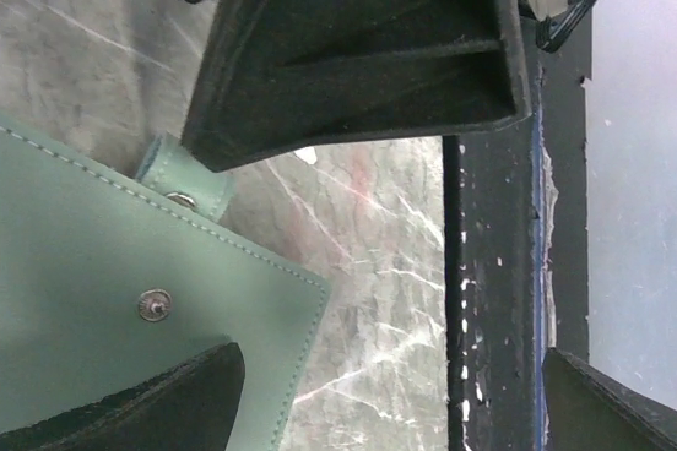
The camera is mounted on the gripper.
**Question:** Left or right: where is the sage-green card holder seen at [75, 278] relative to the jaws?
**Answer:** The side of the gripper that the sage-green card holder seen at [75, 278] is on is the left.

